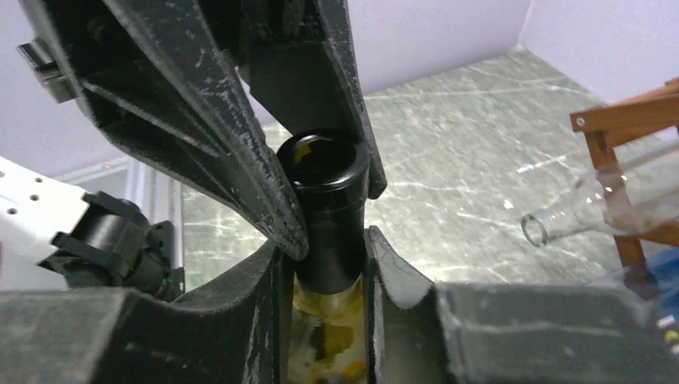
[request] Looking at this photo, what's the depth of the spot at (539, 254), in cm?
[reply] About 41.4 cm.
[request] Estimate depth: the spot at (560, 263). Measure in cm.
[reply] About 40.3 cm.
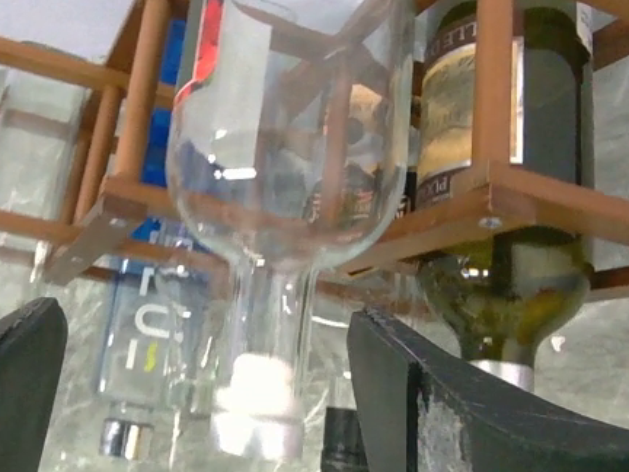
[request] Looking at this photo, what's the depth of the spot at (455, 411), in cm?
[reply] About 8.3 cm.
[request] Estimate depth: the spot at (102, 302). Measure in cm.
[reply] About 52.8 cm.
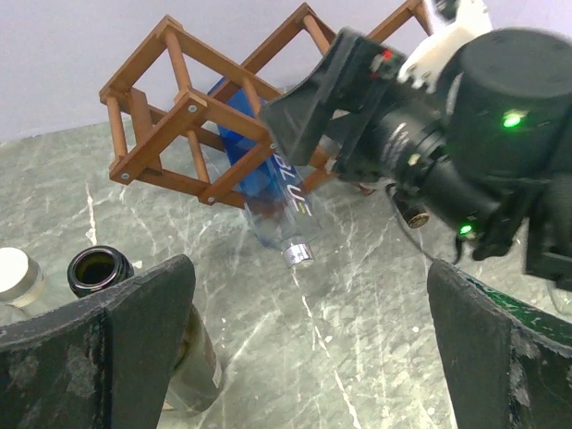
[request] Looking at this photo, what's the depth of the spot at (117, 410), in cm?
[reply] About 9.8 cm.
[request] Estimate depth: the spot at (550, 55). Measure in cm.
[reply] About 17.5 cm.
